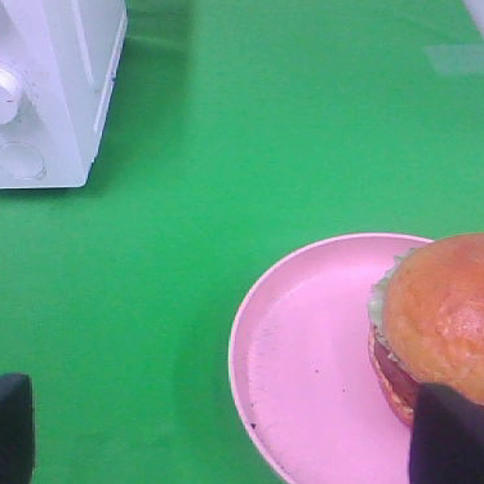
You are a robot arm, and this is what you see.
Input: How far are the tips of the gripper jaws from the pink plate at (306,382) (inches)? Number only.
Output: 11.1
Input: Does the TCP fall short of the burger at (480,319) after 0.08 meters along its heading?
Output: Yep
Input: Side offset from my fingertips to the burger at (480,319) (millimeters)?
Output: 123 to the right
